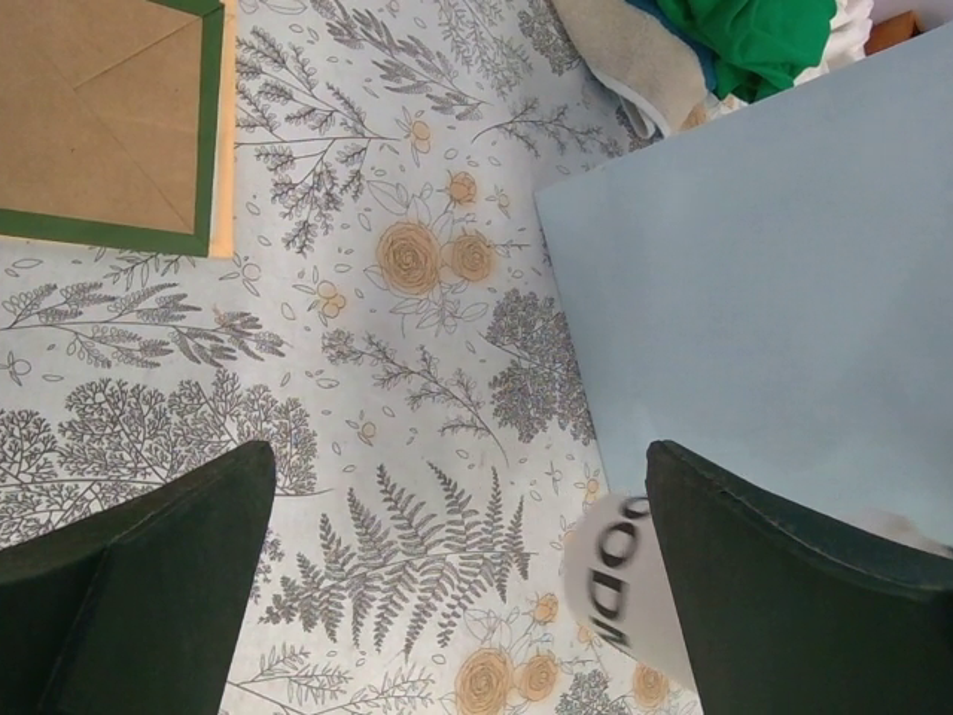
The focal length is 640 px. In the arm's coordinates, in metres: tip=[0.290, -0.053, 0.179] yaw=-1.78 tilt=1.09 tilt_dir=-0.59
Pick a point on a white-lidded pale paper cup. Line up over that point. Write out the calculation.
White-lidded pale paper cup: at (620, 599)
Going straight down, the gripper lands at: (245, 433)
Offset right in the image ≈ 0.107 m
Offset up in the image ≈ -0.062 m
Image right, in the arm's axes = (cos(yaw), sin(yaw)) = (cos(-1.78), sin(-1.78)) = (-0.208, -0.978)
Image up, in the arm's axes = (-sin(yaw), cos(yaw)) = (0.978, -0.208)
Move = offset right * image right + offset up * image up = 0.107 * (-0.208, -0.978) + (-0.062) * (0.978, -0.208) = (-0.083, -0.092) m
New position = tip + move = (0.290, -0.053) + (-0.083, -0.092) = (0.207, -0.145) m
Length of the move = sqrt((-0.083)^2 + (-0.092)^2) = 0.124 m
Already lined up (within 0.02 m)? 0.124 >= 0.02, so no
